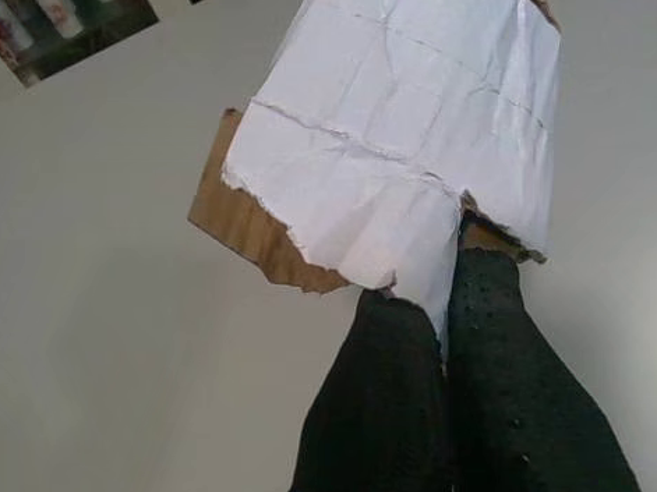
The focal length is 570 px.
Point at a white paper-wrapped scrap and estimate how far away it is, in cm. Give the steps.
Location: (408, 94)
Opposite edges: (283, 42), (550, 183)
Span in the image = sqrt((550 - 283)**2 + (183 - 42)**2) = 302 px
Physical span ~ 5.7 cm
Depth = focal length * physical span / span in the image = 570 * 5.7 / 302 = 10.8 cm
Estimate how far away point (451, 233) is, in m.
0.090
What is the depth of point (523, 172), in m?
0.103
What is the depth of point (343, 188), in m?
0.089
